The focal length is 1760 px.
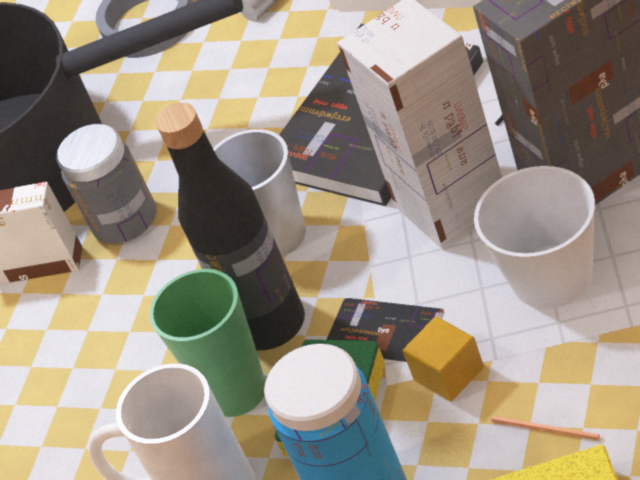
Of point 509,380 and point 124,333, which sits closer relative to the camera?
point 509,380

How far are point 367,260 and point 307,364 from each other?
268mm

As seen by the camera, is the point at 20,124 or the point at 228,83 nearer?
the point at 20,124

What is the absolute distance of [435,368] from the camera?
128.1 centimetres

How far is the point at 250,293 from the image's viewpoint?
1.340 metres

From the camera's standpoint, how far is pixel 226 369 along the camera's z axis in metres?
1.305

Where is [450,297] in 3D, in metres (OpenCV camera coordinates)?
(0.102, 0.045, 1.374)

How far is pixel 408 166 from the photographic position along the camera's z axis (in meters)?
1.354

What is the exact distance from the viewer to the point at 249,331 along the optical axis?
131.8cm

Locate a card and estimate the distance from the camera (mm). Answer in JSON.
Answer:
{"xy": [382, 324], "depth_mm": 1373}

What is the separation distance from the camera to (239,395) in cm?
133.3

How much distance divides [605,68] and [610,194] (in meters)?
0.126

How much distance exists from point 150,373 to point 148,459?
63 millimetres

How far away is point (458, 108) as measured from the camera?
133.1cm

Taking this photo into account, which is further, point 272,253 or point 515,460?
point 272,253

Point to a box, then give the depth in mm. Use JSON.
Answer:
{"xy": [423, 117], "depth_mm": 1316}

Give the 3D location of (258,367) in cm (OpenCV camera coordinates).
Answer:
(-4.7, 9.7, 134.0)

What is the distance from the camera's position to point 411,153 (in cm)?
133.0

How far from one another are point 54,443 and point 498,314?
36.2 cm
